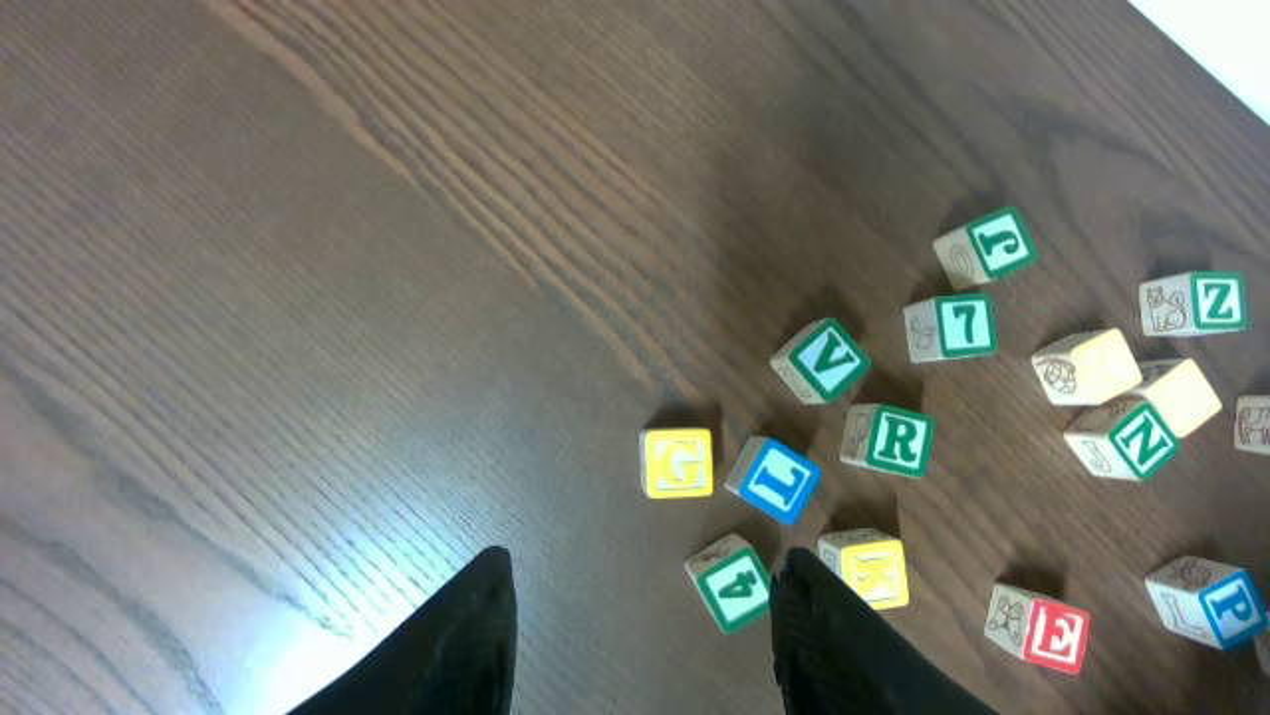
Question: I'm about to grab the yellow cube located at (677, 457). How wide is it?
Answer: 1.2 inches

